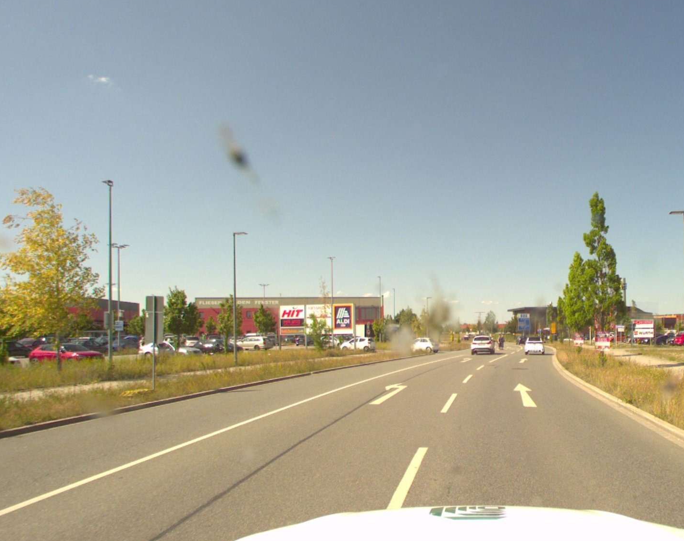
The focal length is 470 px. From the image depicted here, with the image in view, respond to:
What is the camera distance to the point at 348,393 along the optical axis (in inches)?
491

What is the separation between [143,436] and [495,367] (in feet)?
52.4

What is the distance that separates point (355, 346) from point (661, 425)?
38417 millimetres

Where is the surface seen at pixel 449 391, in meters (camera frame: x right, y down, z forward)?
(2.90, 3.19, 12.02)

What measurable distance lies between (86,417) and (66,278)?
12553 millimetres

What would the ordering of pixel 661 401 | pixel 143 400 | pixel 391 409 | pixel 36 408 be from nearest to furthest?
pixel 661 401
pixel 391 409
pixel 36 408
pixel 143 400

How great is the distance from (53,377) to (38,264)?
5255 mm

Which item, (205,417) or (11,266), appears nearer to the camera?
(205,417)

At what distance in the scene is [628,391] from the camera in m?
9.23

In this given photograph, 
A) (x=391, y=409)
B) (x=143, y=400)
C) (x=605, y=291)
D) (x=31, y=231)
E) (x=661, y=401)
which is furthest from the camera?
(x=31, y=231)

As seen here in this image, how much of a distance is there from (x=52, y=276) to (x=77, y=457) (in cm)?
1437

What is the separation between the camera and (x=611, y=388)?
10.5 metres

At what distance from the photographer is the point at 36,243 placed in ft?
64.6

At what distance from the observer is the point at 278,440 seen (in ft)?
23.3

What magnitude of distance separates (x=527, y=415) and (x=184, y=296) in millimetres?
30281

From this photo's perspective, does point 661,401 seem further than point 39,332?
No

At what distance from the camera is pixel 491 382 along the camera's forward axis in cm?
1400

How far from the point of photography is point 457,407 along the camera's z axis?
9.34m

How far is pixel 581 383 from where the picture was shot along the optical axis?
12793 mm

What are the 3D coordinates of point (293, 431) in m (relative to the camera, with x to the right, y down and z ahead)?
(-0.72, 2.57, 7.68)

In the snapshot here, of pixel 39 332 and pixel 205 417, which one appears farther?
pixel 39 332

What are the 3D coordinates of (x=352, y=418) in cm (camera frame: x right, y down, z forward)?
(23, 270, 859)

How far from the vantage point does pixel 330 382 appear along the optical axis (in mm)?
16605
